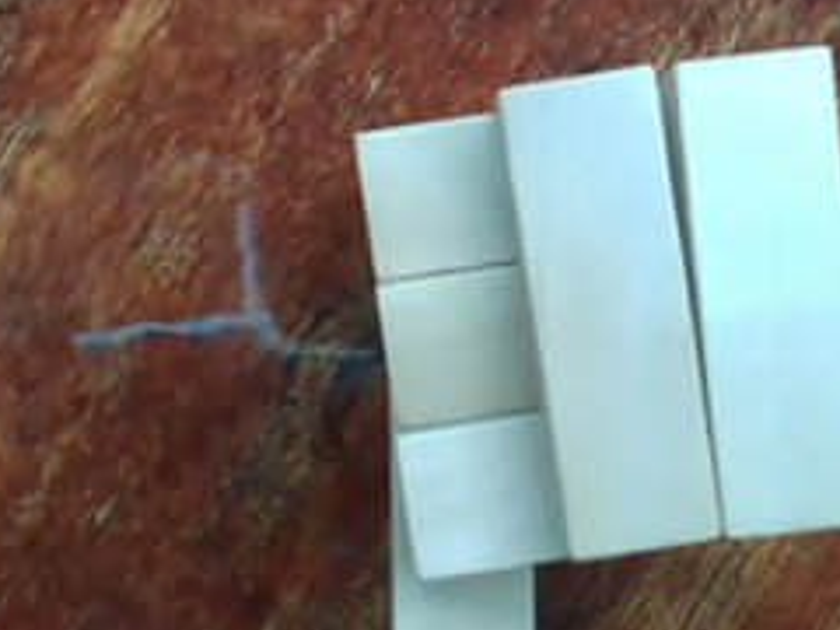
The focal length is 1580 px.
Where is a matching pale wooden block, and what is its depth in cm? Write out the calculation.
Position in the image: (754, 103)
Opposite edges: (747, 58), (798, 528)
Size in pixels = √((798 - 747)² + (528 - 58)²) = 473 px
True size ≈ 7.4 cm
Distance from the camera = focal length × true size / size in pixels = 1580 × 7.4 / 473 = 24.7 cm
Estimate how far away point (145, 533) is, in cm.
34.8
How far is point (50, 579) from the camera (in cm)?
34.7
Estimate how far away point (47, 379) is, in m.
0.347
